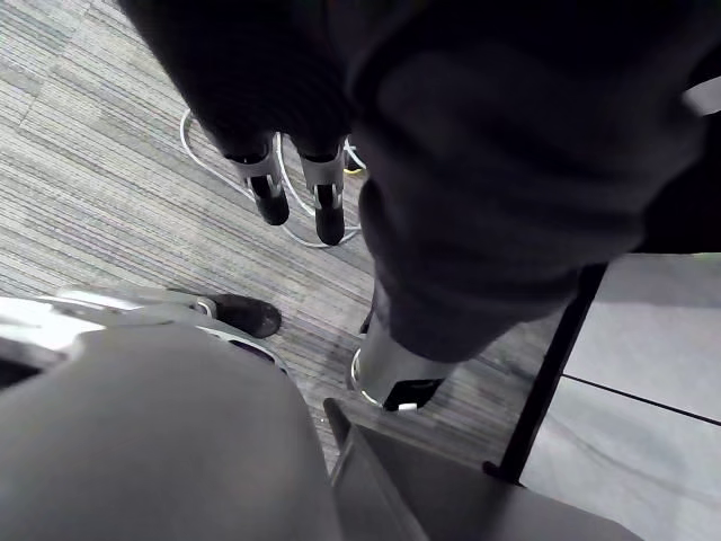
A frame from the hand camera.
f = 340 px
Compute the depth of pixel (407, 369) in camera coordinates.
[A] 71.2 centimeters [B] 39.5 centimeters [C] 12.2 centimeters [D] 22.0 centimeters
Answer: C
Please compare pixel (249, 206) and pixel (426, 153) and say which is nearer to the camera.
[A] pixel (249, 206) [B] pixel (426, 153)
Answer: B
ok so the striped carpet floor at (103, 192) and pixel (631, 331), which one is further away from the camera in this shot
[A] pixel (631, 331) [B] the striped carpet floor at (103, 192)
Answer: A
What distance is pixel (619, 358) from the camera at?
[A] 129.2 centimeters [B] 64.7 centimeters
Answer: B
Find the depth of pixel (259, 296).
[A] 283.3 centimeters [B] 130.7 centimeters [C] 27.8 centimeters [D] 60.3 centimeters
Answer: D
Guess how far pixel (45, 244) is from the lens.
[A] 26.8 centimeters [B] 100.5 centimeters [C] 13.8 centimeters [D] 51.8 centimeters
Answer: D
